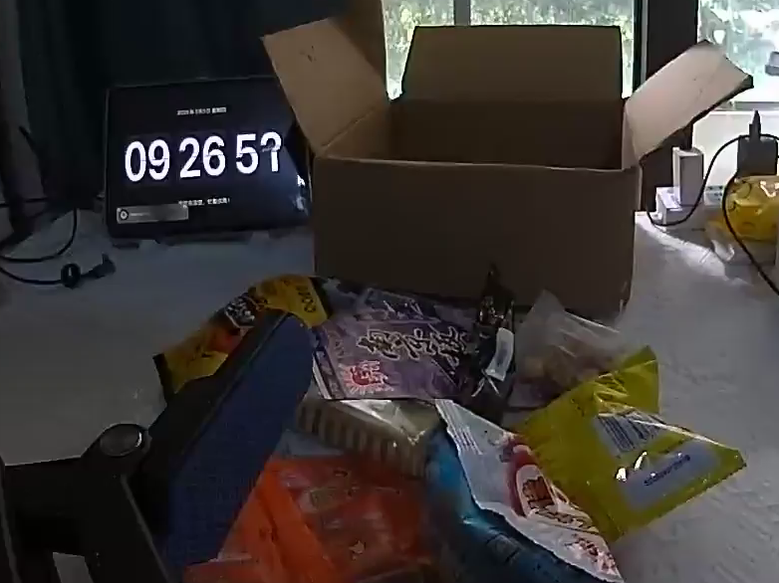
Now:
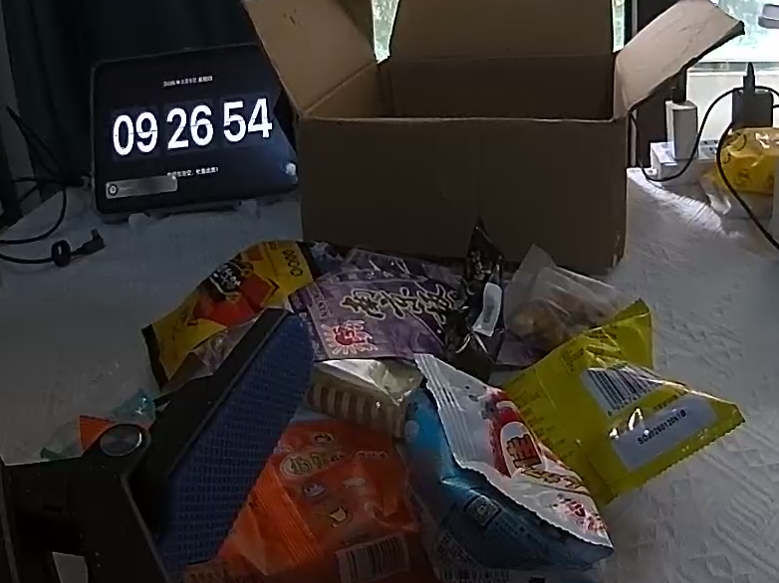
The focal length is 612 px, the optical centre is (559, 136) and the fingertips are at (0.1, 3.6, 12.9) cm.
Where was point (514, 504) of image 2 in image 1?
[532, 544]
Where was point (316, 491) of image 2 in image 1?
[335, 525]
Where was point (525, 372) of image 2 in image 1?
[536, 414]
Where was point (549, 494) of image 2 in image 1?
[564, 534]
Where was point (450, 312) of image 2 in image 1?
[463, 355]
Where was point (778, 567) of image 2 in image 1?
out of view
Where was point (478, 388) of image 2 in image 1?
[495, 433]
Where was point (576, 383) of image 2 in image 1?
[586, 427]
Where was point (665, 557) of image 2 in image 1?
out of view
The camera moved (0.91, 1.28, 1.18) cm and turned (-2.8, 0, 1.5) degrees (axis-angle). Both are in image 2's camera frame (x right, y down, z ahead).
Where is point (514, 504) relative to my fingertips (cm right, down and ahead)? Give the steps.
Same point in image 1: (532, 544)
Lens distortion: too large to triangulate
Depth by eye ≈ 17.6 cm
Right of the camera ≈ -1.5 cm
Down from the camera ≈ 12.3 cm
Offset = (right, down, depth) - fingertips = (-1.5, 12.3, 17.6) - (0.1, 3.6, 12.9) = (-1.6, 8.7, 4.7) cm
Would closing now pinch that exact spot? no
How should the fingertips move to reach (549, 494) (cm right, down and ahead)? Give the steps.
Same point in image 1: (564, 534)
Lens distortion: too large to triangulate
Depth by eye ≈ 18.8 cm
Right of the camera ≈ -0.3 cm
Down from the camera ≈ 12.6 cm
Offset = (right, down, depth) - fingertips = (-0.3, 12.6, 18.8) - (0.1, 3.6, 12.9) = (-0.4, 9.0, 5.9) cm
Would closing now pinch that exact spot? no
